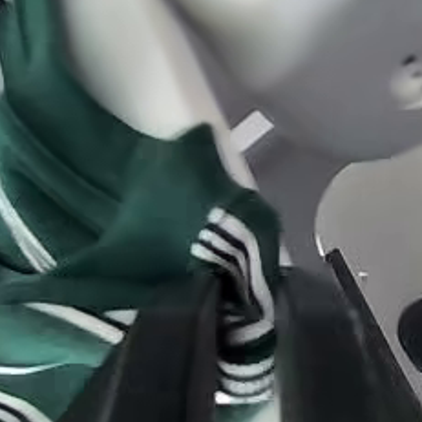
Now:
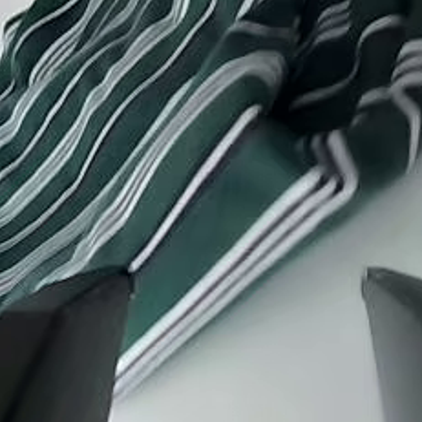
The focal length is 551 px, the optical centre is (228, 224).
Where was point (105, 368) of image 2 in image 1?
on the gripper
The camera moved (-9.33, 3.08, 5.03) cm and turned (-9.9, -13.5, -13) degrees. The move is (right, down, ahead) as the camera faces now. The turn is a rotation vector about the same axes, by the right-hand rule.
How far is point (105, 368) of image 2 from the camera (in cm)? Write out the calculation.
In image 1: it moves with the camera, so can't triangulate
Depth by eye ≈ 8.9 cm
